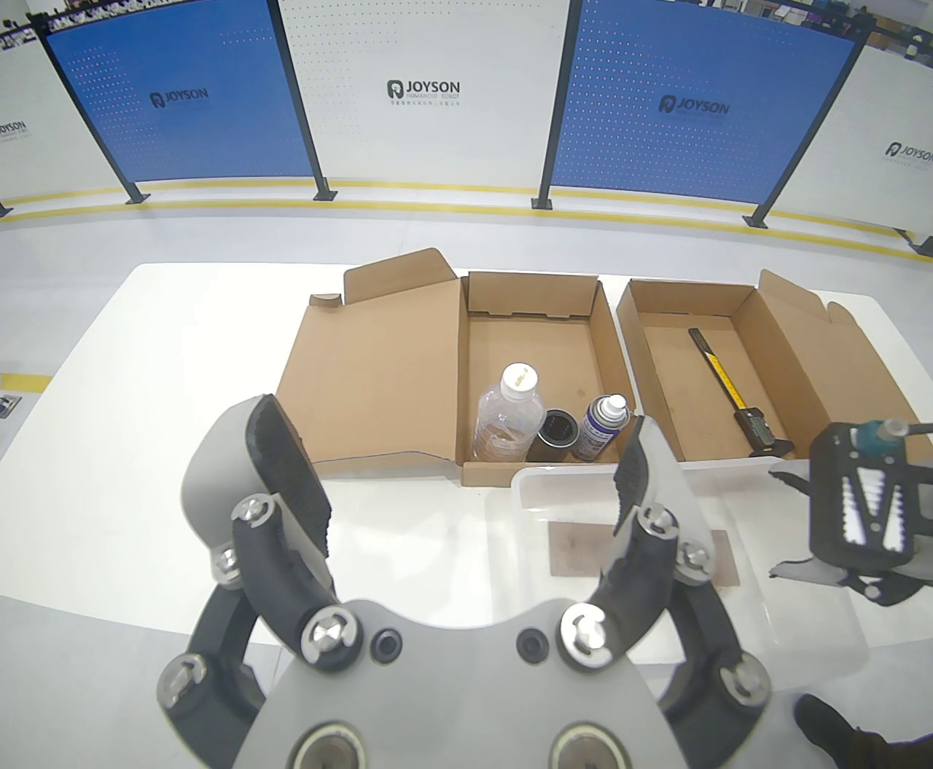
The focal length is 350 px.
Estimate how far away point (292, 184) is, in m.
2.362
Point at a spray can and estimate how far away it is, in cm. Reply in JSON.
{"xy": [607, 415], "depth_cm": 37.0}
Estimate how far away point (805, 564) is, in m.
0.231
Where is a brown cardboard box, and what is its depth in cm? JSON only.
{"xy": [387, 375], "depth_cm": 47.4}
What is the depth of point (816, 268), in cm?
195.9
